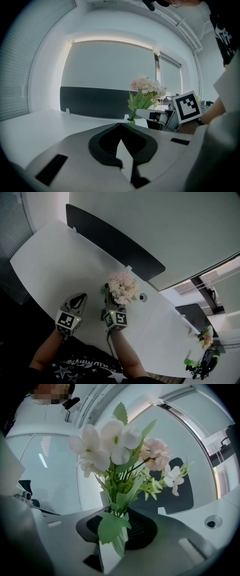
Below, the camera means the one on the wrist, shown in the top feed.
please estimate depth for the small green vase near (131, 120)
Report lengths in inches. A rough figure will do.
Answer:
approximately 8 in
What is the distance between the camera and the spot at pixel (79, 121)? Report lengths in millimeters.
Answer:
approximately 335 mm
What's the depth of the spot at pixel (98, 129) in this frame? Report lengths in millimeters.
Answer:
approximately 78 mm
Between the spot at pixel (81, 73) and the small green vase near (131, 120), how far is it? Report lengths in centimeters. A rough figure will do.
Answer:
approximately 69 cm
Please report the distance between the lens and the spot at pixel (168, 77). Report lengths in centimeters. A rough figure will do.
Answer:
approximately 75 cm
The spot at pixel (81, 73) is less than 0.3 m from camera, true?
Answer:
no
